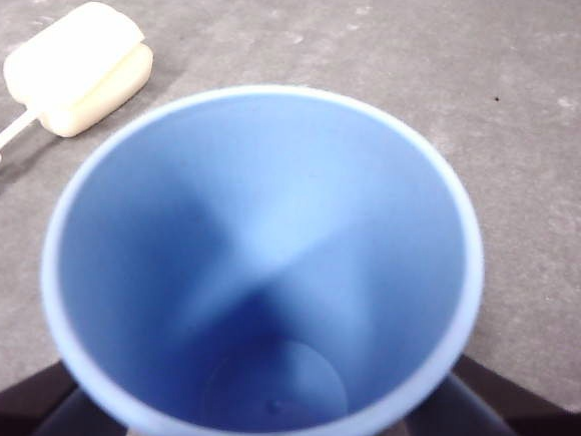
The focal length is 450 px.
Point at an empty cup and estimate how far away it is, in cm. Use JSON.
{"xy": [260, 281], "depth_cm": 15.0}
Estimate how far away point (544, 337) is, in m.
0.178
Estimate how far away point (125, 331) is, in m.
0.107
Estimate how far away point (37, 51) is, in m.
0.247
